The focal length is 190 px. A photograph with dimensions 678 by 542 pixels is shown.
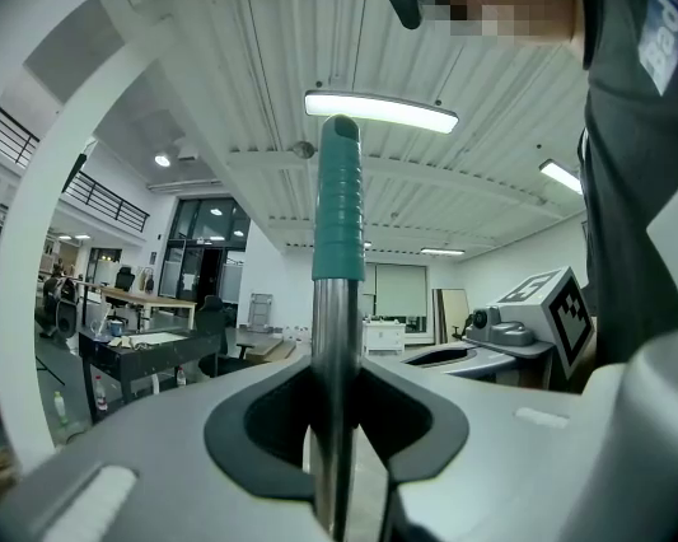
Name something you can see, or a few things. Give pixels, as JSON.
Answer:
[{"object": "mop handle", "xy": [337, 213]}]

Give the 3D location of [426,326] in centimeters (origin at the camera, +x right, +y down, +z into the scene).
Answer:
(260.3, 165.0, 533.1)

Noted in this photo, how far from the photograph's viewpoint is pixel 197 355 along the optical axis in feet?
3.841

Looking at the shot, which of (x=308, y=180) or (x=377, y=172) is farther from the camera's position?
(x=308, y=180)

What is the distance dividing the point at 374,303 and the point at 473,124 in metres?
4.690

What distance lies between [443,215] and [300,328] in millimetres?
4277

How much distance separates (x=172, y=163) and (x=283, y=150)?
5.892 m

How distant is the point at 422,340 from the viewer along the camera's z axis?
205.90 inches

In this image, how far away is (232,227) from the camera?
219.56 inches

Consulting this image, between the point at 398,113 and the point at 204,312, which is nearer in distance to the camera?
the point at 398,113

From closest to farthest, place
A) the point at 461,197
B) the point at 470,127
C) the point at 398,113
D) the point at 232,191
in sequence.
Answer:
the point at 398,113 < the point at 470,127 < the point at 232,191 < the point at 461,197

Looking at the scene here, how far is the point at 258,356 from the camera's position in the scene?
10.535 feet

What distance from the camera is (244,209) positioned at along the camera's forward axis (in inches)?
113.16

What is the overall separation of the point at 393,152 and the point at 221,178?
2.114 meters

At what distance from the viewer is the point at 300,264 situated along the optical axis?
529.3 centimetres

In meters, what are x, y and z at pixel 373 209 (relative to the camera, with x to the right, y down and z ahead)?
(0.614, -1.095, 3.275)

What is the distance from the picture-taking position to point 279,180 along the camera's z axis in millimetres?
2510

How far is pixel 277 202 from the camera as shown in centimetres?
313.7
